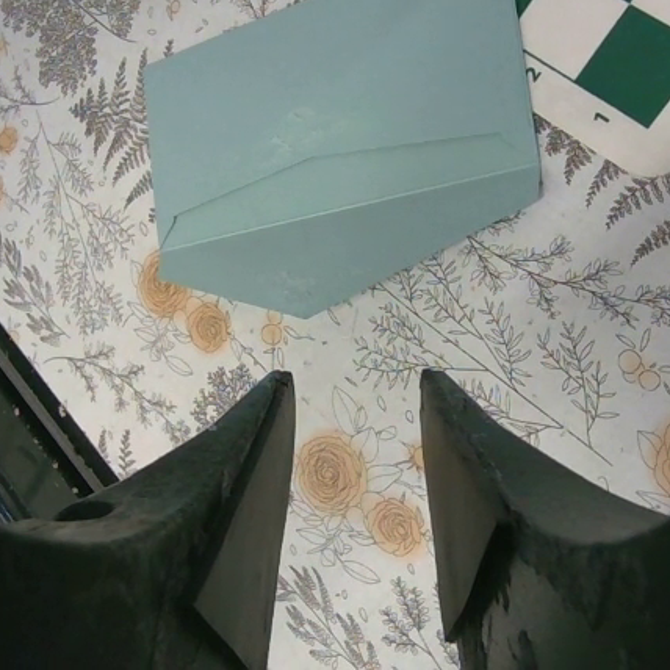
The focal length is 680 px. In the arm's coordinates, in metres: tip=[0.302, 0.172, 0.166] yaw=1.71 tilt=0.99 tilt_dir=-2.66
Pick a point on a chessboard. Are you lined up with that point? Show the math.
Chessboard: at (664, 3)
Spot straight below the gripper: (534, 355)
Offset right in the image ≈ 0.055 m
Offset up in the image ≈ 0.141 m
Image right, in the arm's axes = (cos(yaw), sin(yaw)) = (cos(1.71), sin(1.71)) = (-0.139, 0.990)
Image up, in the arm's axes = (-sin(yaw), cos(yaw)) = (-0.990, -0.139)
Move = offset right * image right + offset up * image up = 0.055 * (-0.139, 0.990) + 0.141 * (-0.990, -0.139) = (-0.147, 0.035) m
Target = tip + move = (0.302, 0.172) + (-0.147, 0.035) = (0.155, 0.207) m
Distance to move = sqrt((-0.147)^2 + 0.035^2) = 0.151 m
Lined up (within 0.02 m)? 0.151 >= 0.02, so no
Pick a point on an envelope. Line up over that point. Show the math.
Envelope: at (342, 118)
Spot straight below the gripper: (534, 355)
Offset right in the image ≈ -0.093 m
Offset up in the image ≈ 0.116 m
Image right, in the arm's axes = (cos(yaw), sin(yaw)) = (cos(1.71), sin(1.71)) = (-0.139, 0.990)
Image up, in the arm's axes = (-sin(yaw), cos(yaw)) = (-0.990, -0.139)
Move = offset right * image right + offset up * image up = -0.093 * (-0.139, 0.990) + 0.116 * (-0.990, -0.139) = (-0.102, -0.108) m
Target = tip + move = (0.302, 0.172) + (-0.102, -0.108) = (0.200, 0.064) m
Distance to move = sqrt((-0.102)^2 + (-0.108)^2) = 0.149 m
Lined up before moving (within 0.02 m)? 0.149 >= 0.02, so no
